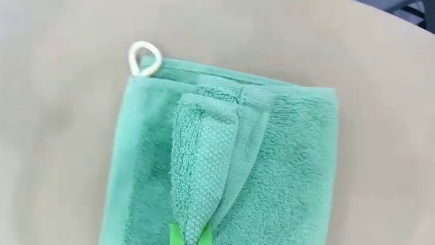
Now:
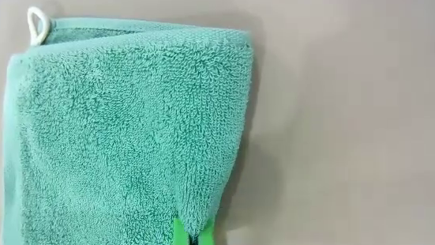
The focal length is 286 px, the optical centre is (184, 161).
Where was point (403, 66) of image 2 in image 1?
[402, 106]
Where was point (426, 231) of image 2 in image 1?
[423, 200]
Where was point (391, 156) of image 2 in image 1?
[400, 158]
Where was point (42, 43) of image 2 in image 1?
[151, 76]
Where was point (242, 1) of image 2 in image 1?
[320, 67]
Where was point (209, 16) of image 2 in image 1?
[300, 75]
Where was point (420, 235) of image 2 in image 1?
[420, 203]
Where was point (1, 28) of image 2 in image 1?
[78, 56]
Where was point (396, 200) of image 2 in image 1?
[406, 183]
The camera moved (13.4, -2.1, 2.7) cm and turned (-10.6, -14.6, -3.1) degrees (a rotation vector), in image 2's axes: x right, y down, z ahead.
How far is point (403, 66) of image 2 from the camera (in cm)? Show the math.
In image 1: (402, 106)
Lens distortion: too large to triangulate
Depth: about 10.7 cm
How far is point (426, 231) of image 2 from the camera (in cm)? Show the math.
In image 1: (423, 200)
Lens distortion: too large to triangulate
Depth: about 11.8 cm
